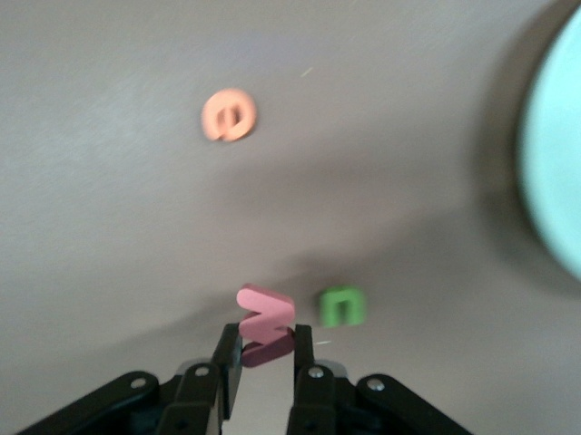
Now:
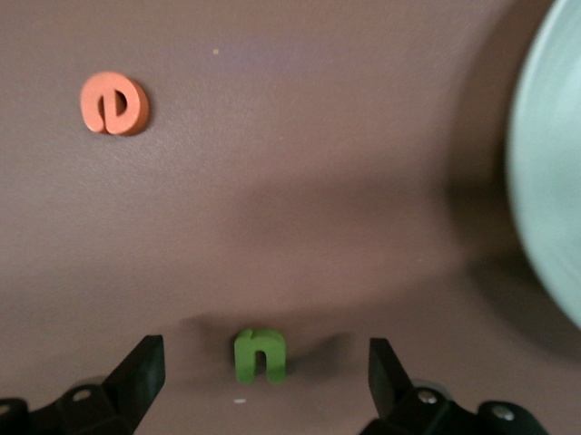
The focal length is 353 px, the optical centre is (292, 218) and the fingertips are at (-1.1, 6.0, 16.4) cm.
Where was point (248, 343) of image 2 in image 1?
[334, 296]
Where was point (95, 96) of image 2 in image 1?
[218, 111]
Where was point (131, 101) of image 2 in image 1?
[246, 114]
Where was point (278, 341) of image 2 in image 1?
[356, 292]
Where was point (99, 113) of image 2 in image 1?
[220, 124]
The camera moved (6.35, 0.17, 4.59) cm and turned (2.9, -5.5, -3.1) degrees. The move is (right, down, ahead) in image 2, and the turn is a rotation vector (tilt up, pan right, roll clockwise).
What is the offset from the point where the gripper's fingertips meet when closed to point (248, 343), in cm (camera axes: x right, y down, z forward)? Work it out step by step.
Match in image 1: (334, 296)
Lens distortion: small
With the camera's turn undone = (334, 296) rotated by (-2.9, 5.5, 3.1) degrees = (365, 320)
Shift in x = 365 - 248 = 117 px
Pixels from centre = 365 - 292 = 73 px
Depth = (focal length * move right - pixels from centre * move ahead) / shift = (353 * 6.35 - 73 * 4.59) / 117 = (2241.55 - 335.07) / 117 = 1906.48 / 117 = 16.3 cm
Right of the camera = (x - centre x) * depth / focal length = (248 - 292) * 16.3 / 353 = -2.0 cm
Down from the camera = (y - centre y) * depth / focal length = (343 - 218) * 16.3 / 353 = 5.8 cm
From the fingertips = (right, down, depth) - fingertips = (-2.0, 5.8, 16.3) - (-1.1, 6.0, 16.4) = (-0.9, -0.2, -0.1) cm
Would closing now pinch that exact spot? yes
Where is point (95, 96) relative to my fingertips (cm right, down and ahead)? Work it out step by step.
Match in image 1: (218, 111)
Lens distortion: small
With the camera's turn undone = (218, 111) rotated by (-2.9, 5.5, 3.1) degrees = (259, 129)
Shift in x = 259 - 95 = 164 px
Pixels from centre = 259 - 292 = -33 px
Depth = (focal length * move right - pixels from centre * move ahead) / shift = (353 * 6.35 - (-33) * 4.59) / 164 = (2241.55 - (-151.47)) / 164 = 2393.02 / 164 = 14.6 cm
Right of the camera ≈ -8.3 cm
Down from the camera ≈ -5.1 cm
From the fingertips = (right, down, depth) - fingertips = (-8.3, -5.1, 14.6) - (-1.1, 6.0, 16.4) = (-7.2, -11.1, -1.8) cm
Would closing now pinch that exact spot? no
